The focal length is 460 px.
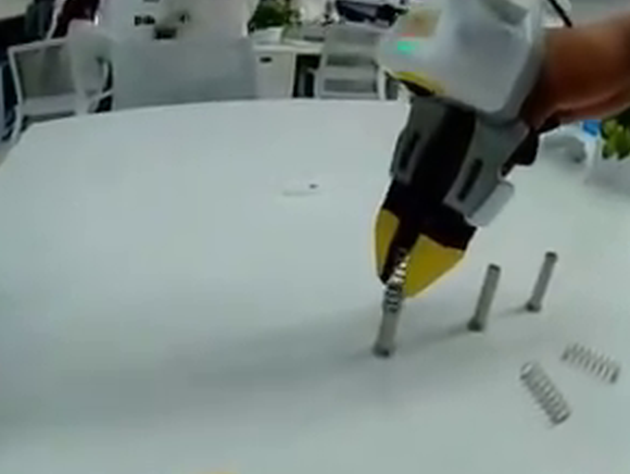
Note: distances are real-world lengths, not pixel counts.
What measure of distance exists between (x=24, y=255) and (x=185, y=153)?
35.2cm

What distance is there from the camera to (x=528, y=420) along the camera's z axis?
0.27m

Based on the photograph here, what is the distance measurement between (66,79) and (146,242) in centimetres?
192.8

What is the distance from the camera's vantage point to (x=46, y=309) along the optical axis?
0.35 m

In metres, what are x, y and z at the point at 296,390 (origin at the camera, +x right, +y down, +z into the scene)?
(-0.015, 0.101, 0.296)

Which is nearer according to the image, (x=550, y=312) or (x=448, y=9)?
(x=448, y=9)

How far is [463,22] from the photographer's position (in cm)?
19.3

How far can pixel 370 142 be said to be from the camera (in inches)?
33.49

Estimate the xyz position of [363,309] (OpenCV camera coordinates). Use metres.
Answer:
(0.040, 0.061, 0.380)

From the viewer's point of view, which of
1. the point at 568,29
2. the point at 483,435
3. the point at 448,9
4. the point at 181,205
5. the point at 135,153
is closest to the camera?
the point at 448,9

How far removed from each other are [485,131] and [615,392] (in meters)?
0.23

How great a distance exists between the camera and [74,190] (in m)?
0.58

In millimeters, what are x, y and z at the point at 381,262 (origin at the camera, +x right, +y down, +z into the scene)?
(44, 17, 304)

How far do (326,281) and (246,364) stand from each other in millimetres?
127

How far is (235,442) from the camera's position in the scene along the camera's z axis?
0.26m

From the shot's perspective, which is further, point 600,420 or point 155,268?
point 155,268

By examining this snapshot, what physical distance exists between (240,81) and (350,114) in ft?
1.32

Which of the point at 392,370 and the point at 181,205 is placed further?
the point at 181,205

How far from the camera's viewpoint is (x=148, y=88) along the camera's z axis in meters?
1.13

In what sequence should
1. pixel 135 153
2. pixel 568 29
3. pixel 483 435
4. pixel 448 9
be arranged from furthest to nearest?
pixel 135 153 > pixel 483 435 > pixel 568 29 > pixel 448 9

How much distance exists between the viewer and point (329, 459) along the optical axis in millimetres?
245

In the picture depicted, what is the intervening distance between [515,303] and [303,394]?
0.752 feet

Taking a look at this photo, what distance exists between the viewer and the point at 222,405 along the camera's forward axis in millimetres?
280
